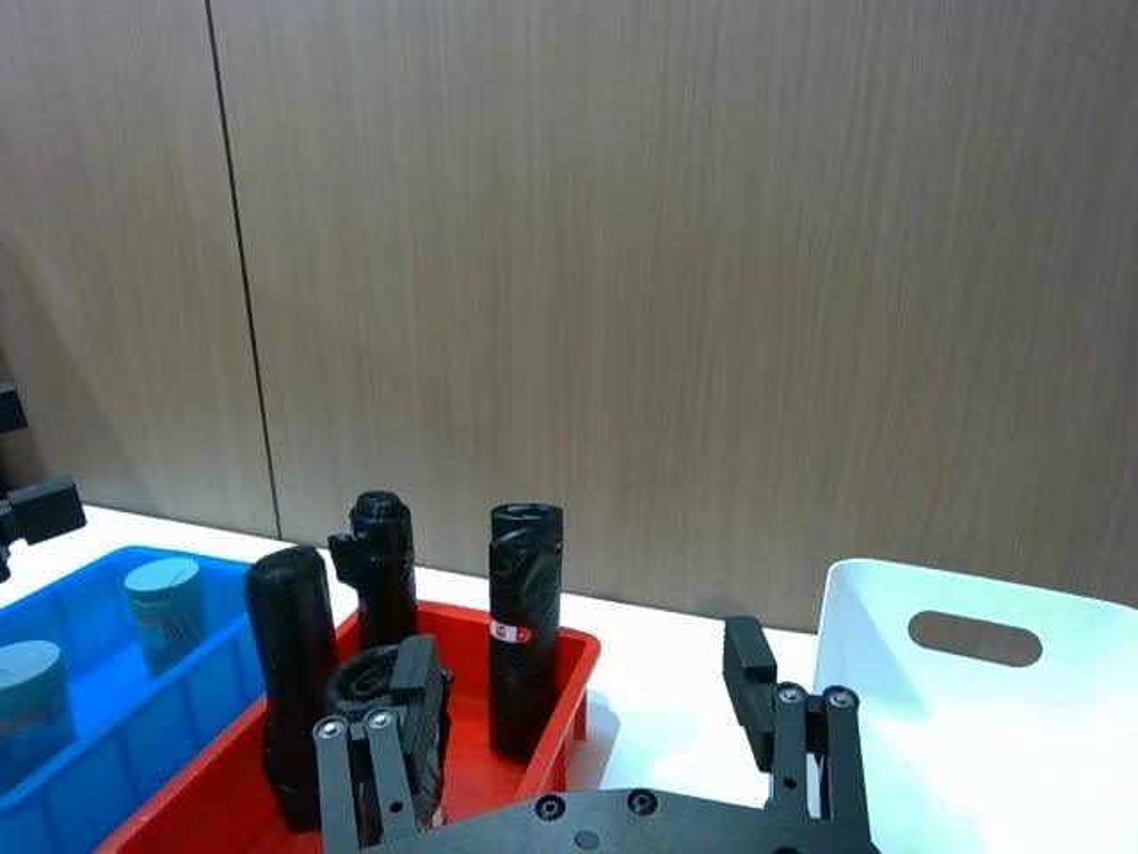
**Question:** How long is it, the black roll located at column 527, row 534?
**Answer:** Roughly 16.4cm.

**Question:** Tell me the distance from the viewpoint to the red tray located at column 216, row 808.
**Answer:** Roughly 36.4cm.

**Question:** the black roll located at column 527, row 534 how wide
**Answer:** Roughly 4.1cm.

**Question:** What is the Euclidean distance between the red tray located at column 216, row 808 and the black roll located at column 527, row 534?
**Answer:** Roughly 21.7cm.

